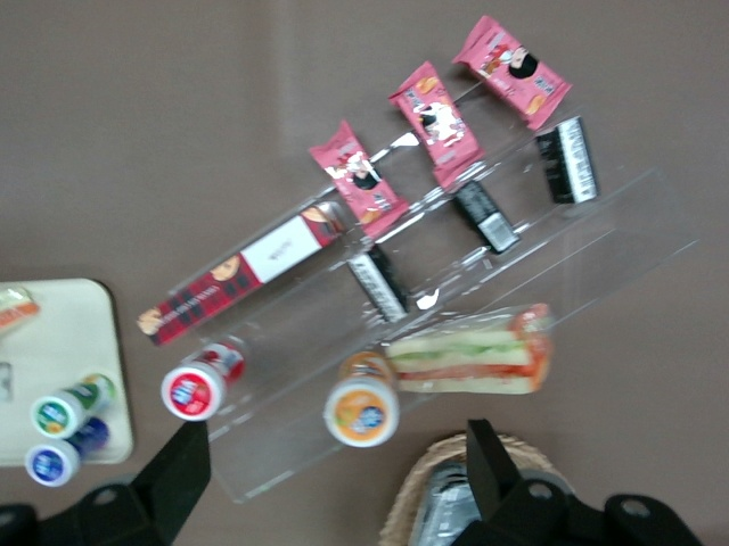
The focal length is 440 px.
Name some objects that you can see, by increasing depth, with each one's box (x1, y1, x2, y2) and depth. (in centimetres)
- wrapped sandwich: [386, 304, 552, 394]; 31.5 cm
- orange bottle white cap: [323, 377, 400, 447]; 34.6 cm
- small black box: [536, 116, 599, 204]; 39.2 cm
- orange bottle white cap: [339, 351, 395, 384]; 40.0 cm
- small black box: [454, 180, 519, 254]; 40.4 cm
- small black box: [349, 245, 408, 322]; 41.9 cm
- pink snack packet: [453, 16, 572, 130]; 45.6 cm
- pink snack packet: [390, 61, 484, 190]; 46.8 cm
- pink snack packet: [310, 121, 409, 239]; 48.8 cm
- silver plastic packet: [409, 461, 480, 546]; 50.3 cm
- green bottle white cap: [31, 374, 115, 439]; 53.0 cm
- blue bottle white cap: [25, 440, 81, 487]; 54.1 cm
- wicker basket: [379, 433, 559, 546]; 54.6 cm
- wrapped sandwich: [0, 287, 40, 332]; 59.0 cm
- white tray: [0, 279, 133, 466]; 60.6 cm
- silver plastic packet: [0, 362, 13, 403]; 61.5 cm

